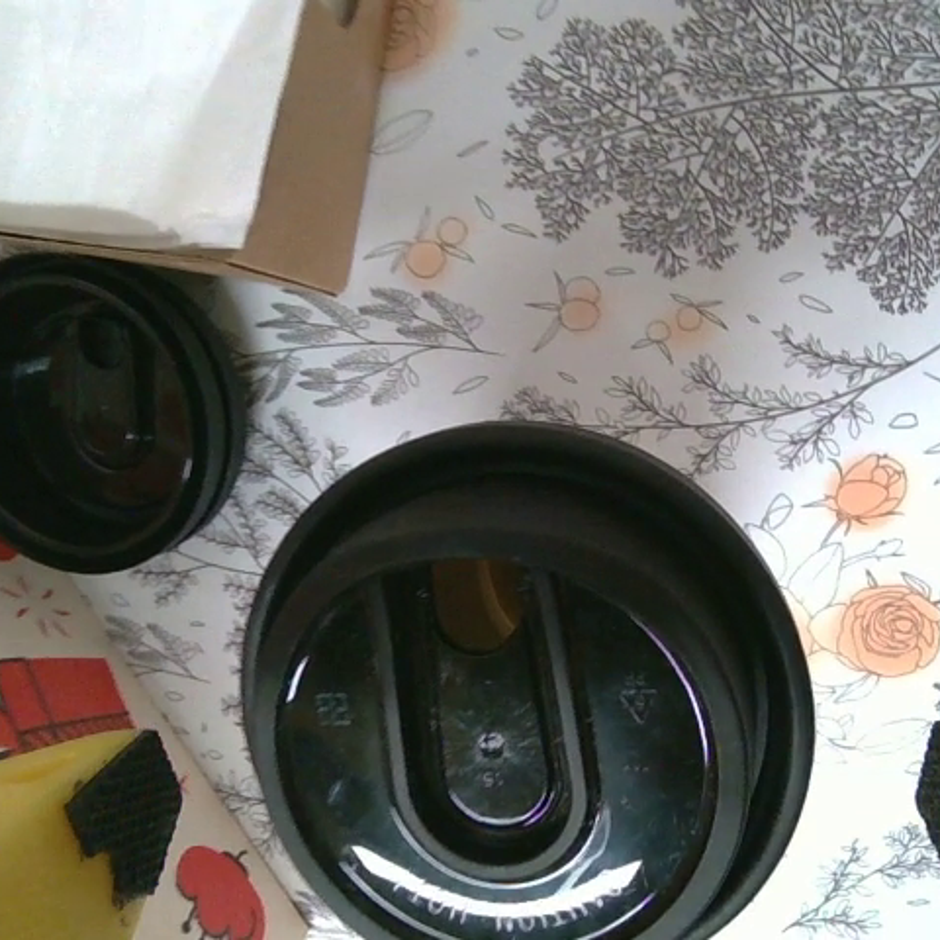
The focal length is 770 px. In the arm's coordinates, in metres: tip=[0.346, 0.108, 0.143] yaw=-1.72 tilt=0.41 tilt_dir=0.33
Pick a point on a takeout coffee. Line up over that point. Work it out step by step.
Takeout coffee: pixel (519, 676)
Spot straight below the gripper: (572, 707)
Gap right in the picture ≈ -0.009 m
Gap up in the picture ≈ 0.003 m
Picture right, in the arm's axes = (cos(yaw), sin(yaw)) = (cos(-1.72), sin(-1.72)) = (-0.149, -0.989)
Picture up, in the arm's axes = (-sin(yaw), cos(yaw)) = (0.989, -0.149)
Move = gap right · picture right + gap up · picture up = -0.009 · (-0.149, -0.989) + 0.003 · (0.989, -0.149) = (0.004, 0.008) m
New position = tip + move = (0.346, 0.108) + (0.004, 0.008) = (0.350, 0.116) m
Distance to move = √(0.004² + 0.008²) = 0.009 m
Lined up before the move (within 0.02 m)? 0.009 < 0.02, so yes
